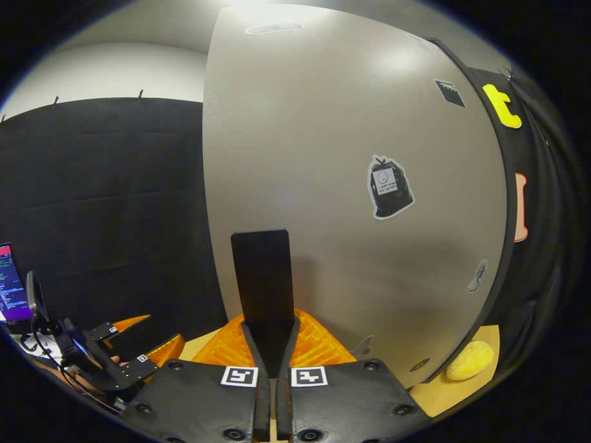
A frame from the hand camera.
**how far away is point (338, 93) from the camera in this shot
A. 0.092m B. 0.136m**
B.

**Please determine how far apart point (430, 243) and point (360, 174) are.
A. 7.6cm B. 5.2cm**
A.

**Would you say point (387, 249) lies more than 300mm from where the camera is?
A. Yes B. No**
B.

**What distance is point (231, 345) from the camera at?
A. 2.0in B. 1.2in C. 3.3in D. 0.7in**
C.

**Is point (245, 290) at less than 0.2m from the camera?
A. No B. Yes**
B.

